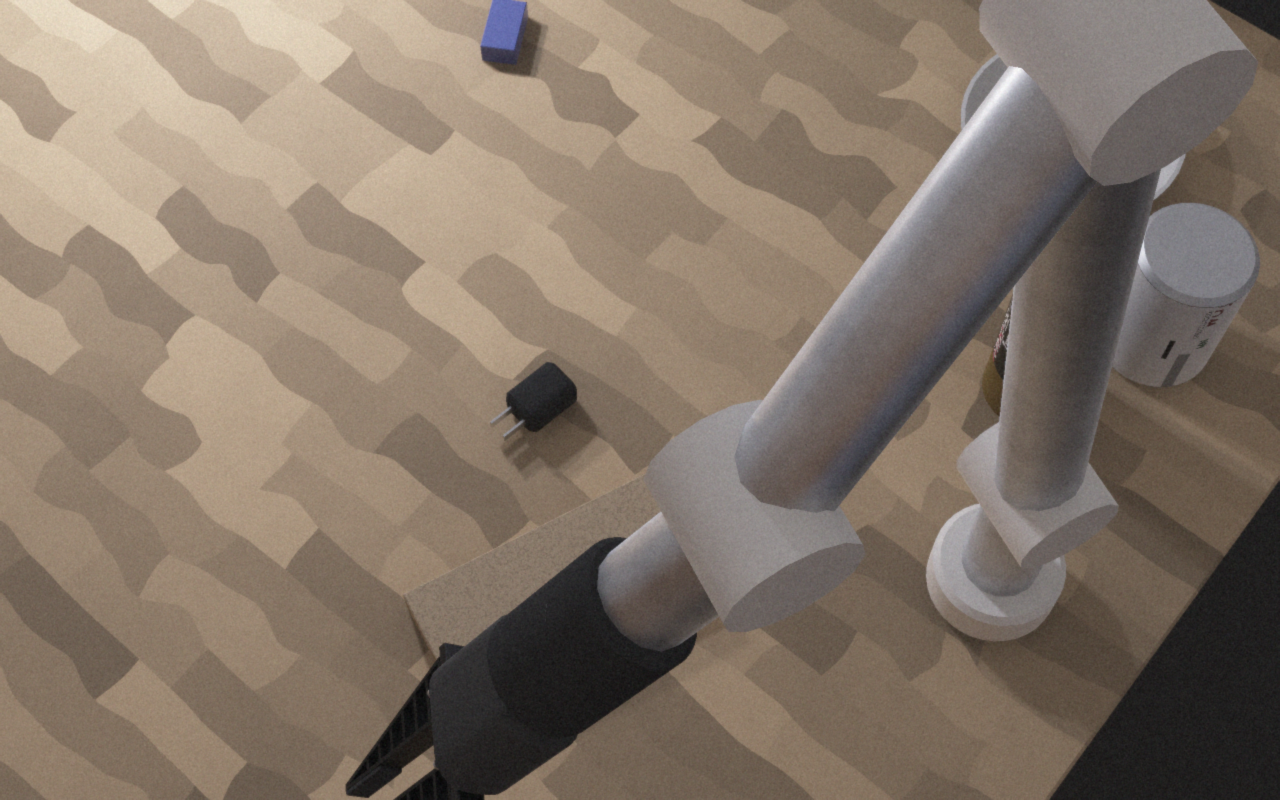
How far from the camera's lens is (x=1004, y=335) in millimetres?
1039

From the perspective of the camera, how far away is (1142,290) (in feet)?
3.386

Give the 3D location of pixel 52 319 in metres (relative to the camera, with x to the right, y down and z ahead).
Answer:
(-0.389, -0.053, 1.135)

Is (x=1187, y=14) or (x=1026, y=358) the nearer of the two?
(x=1187, y=14)

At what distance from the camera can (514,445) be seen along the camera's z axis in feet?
3.579

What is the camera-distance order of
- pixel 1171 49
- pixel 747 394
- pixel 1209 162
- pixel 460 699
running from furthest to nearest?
pixel 1209 162 > pixel 747 394 > pixel 460 699 > pixel 1171 49

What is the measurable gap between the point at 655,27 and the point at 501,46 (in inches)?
4.53

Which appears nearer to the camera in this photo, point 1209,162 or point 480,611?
point 480,611

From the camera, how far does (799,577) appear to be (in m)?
0.626

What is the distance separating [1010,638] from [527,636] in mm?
422

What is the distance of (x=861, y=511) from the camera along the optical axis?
1.069m

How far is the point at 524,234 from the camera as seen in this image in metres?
1.164

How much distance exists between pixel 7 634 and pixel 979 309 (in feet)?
2.289

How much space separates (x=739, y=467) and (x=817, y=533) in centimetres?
3.7

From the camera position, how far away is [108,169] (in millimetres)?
1190

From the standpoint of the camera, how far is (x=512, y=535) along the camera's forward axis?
1.063 meters

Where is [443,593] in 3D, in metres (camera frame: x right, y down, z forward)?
(-0.117, 0.115, 1.020)
